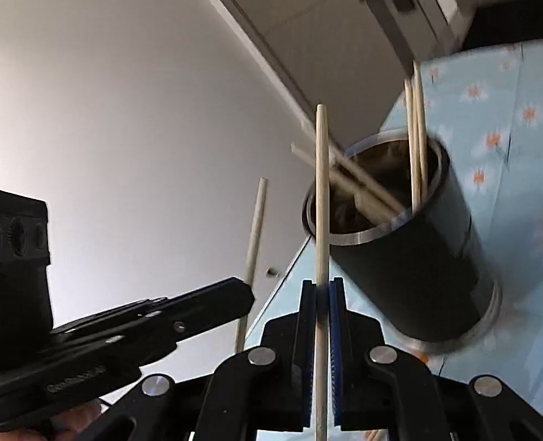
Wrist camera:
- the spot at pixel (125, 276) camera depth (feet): 4.3
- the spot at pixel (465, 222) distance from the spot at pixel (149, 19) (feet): 5.1
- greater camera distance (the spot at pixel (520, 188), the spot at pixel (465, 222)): spot at pixel (520, 188)
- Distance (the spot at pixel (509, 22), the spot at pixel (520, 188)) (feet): 2.6
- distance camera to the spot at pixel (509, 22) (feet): 2.2
